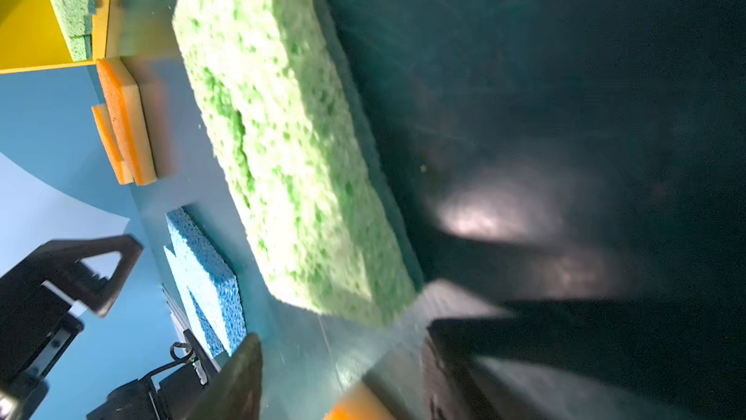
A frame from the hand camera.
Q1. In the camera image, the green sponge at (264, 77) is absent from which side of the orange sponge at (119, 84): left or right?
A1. left

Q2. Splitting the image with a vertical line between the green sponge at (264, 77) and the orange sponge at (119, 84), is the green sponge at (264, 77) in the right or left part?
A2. right

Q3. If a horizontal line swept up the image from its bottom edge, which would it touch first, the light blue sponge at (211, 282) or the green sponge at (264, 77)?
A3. the light blue sponge

